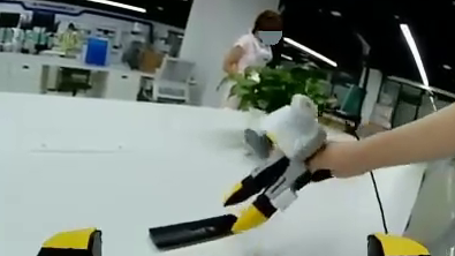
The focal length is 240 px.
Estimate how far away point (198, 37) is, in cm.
325.6
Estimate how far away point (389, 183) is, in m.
0.724
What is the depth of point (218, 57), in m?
2.920
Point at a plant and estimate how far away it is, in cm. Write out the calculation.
Pixel: (265, 90)
Edge pixels: (232, 89), (324, 89)
Size in the image = 324 - 232 = 92 px
Actual size ≈ 32.5 cm
Depth = focal length · actual size / size in the image = 240 · 32.5 / 92 = 84.8 cm
